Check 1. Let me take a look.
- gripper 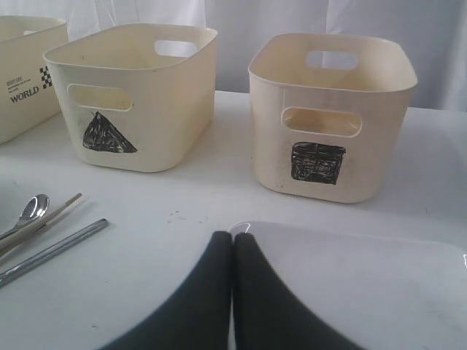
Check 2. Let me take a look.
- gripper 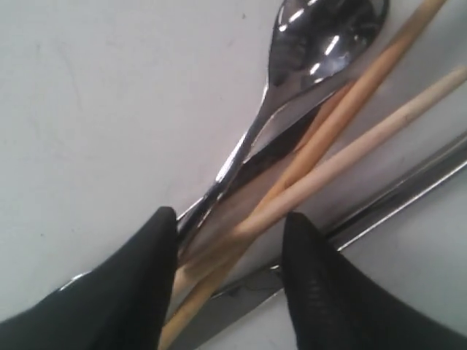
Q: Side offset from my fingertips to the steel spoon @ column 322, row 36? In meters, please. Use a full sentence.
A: I need to move sideways to line up with the steel spoon @ column 322, row 36, and the move is 0.028 m to the right.
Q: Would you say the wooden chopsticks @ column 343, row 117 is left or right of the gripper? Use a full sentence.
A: The lateral correction needed for the wooden chopsticks @ column 343, row 117 is to the right.
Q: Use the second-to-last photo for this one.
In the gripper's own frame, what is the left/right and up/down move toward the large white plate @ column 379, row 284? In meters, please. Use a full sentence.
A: The horizontal and vertical correction to target the large white plate @ column 379, row 284 is 0.137 m to the right and 0.150 m down.
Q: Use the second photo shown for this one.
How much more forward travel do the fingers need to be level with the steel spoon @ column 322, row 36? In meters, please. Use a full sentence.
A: Measured along the approach axis, the fingertips are short of the steel spoon @ column 322, row 36 by 0.016 m.
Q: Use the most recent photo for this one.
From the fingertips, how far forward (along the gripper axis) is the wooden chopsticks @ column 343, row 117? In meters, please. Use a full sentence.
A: Ignoring sideways offset, the wooden chopsticks @ column 343, row 117 are ahead of the fingertips along the tool axis by 0.010 m.
